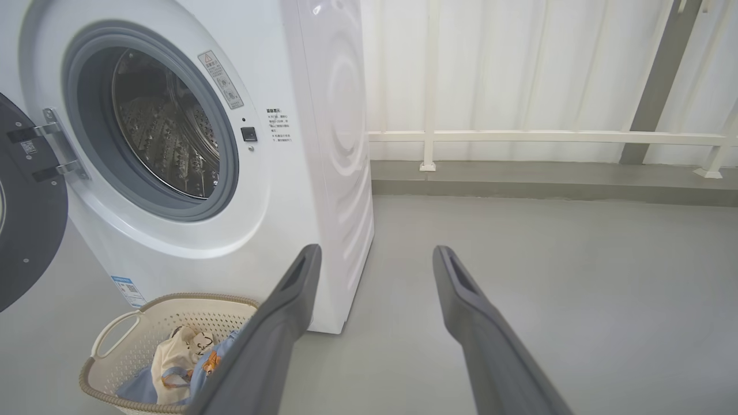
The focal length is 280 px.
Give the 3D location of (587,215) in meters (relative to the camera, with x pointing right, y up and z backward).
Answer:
(0.812, 0.053, -1.037)

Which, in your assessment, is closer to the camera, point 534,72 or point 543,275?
point 543,275

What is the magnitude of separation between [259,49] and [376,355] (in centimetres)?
59.2

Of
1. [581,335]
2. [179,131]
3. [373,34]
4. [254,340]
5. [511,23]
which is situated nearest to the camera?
[254,340]

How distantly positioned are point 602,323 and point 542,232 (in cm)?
39.2

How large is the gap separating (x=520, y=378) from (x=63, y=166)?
2.571ft

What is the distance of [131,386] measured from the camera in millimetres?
525

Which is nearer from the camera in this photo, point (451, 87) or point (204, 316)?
point (204, 316)

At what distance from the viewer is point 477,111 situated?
4.064ft

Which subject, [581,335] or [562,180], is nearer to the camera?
[581,335]

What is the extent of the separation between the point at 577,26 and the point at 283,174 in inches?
48.43

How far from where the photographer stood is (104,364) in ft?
1.670

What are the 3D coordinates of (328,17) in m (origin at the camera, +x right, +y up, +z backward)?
(-0.068, 0.359, -0.470)

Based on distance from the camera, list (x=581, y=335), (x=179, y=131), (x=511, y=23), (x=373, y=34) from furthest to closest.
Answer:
(x=373, y=34) > (x=511, y=23) > (x=179, y=131) > (x=581, y=335)

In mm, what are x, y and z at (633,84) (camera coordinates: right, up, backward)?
(1011, 557, -1035)

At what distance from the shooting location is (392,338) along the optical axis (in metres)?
0.658

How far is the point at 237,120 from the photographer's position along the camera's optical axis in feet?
1.434

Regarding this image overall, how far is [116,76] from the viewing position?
53.1 centimetres

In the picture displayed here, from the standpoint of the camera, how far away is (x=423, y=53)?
46.21 inches

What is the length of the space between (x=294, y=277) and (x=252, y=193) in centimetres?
45.8

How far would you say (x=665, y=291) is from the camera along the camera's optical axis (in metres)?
0.703

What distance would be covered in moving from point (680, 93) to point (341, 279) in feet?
4.772

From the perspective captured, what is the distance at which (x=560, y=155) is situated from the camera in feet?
4.352
